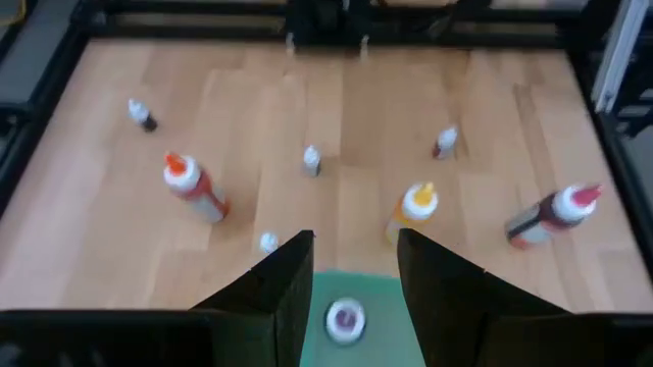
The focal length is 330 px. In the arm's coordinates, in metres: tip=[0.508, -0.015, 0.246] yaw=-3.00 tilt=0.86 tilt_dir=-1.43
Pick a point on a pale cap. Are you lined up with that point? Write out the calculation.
Pale cap: at (345, 320)
Where the gripper would land if lowered straight down: (342, 326)
Error right in the picture ≈ 0.003 m
Error up in the picture ≈ 0.005 m
Picture right, in the arm's axes = (cos(yaw), sin(yaw)) = (cos(-3.00), sin(-3.00)) = (-0.990, -0.141)
Picture up, in the arm's axes = (-sin(yaw), cos(yaw)) = (0.141, -0.990)
Move = error right × picture right + error up × picture up = 0.003 × (-0.990, -0.141) + 0.005 × (0.141, -0.990) = (-0.002, -0.005) m
Target = tip + move = (0.508, -0.015) + (-0.002, -0.005) = (0.506, -0.020) m
Distance to move = √((-0.002)² + (-0.005)²) = 0.005 m
Lined up (within 0.02 m)? 0.005 < 0.02, so yes
